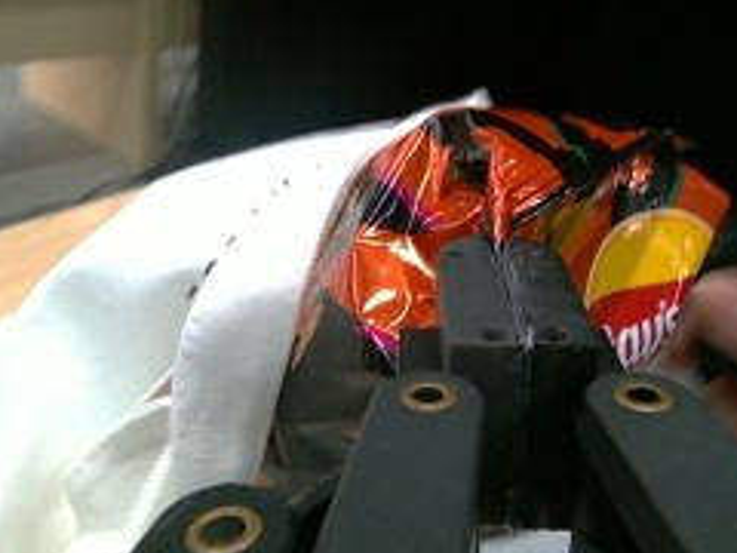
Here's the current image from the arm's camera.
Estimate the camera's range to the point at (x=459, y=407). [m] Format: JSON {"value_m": 0.07}
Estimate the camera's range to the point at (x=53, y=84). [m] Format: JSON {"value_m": 2.03}
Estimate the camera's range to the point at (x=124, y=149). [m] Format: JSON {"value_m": 1.94}
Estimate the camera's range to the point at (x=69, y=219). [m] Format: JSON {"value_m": 0.46}
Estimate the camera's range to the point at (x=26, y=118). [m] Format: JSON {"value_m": 2.02}
